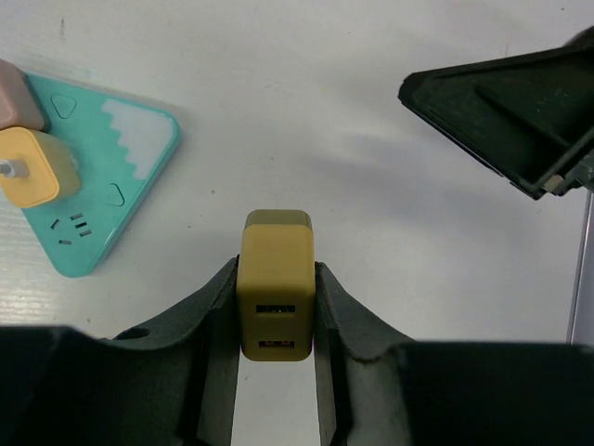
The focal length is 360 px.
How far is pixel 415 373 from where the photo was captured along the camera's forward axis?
0.106ft

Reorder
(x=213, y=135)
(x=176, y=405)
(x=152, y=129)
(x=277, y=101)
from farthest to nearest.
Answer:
(x=277, y=101) → (x=213, y=135) → (x=152, y=129) → (x=176, y=405)

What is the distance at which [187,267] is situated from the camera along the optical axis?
318 mm

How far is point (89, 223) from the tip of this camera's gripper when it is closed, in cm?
17.4

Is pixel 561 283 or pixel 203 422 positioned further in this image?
pixel 561 283

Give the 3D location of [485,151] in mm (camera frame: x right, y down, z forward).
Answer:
(93, -36, 177)

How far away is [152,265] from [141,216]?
42 millimetres

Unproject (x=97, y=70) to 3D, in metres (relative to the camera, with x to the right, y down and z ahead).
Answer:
(-0.153, -0.120, 0.279)

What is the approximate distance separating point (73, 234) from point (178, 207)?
8.4cm

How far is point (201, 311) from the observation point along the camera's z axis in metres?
0.090

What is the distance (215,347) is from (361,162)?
1.093 ft

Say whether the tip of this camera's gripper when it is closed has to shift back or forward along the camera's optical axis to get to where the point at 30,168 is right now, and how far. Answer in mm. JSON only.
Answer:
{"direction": "forward", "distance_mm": 54}

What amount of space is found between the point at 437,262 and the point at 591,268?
39.3 cm

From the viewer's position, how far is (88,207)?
25.1 centimetres

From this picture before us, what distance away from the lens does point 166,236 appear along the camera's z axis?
12.16 inches

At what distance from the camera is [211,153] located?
320mm

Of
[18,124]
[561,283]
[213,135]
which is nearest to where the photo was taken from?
[18,124]

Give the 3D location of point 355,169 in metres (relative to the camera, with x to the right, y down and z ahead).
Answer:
(0.064, -0.059, 0.387)

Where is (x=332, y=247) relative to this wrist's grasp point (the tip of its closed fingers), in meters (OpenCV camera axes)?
(0.045, 0.006, 0.232)

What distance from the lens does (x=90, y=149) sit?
0.245 m

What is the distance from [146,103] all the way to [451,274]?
1.302 feet

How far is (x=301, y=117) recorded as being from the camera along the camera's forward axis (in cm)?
35.6

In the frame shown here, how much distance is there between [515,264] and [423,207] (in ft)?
0.663

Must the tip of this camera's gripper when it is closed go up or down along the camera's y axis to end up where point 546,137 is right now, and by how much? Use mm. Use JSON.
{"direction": "up", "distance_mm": 58}

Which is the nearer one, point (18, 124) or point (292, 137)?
point (18, 124)

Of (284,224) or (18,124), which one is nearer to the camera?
(284,224)

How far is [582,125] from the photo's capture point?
6.36 inches
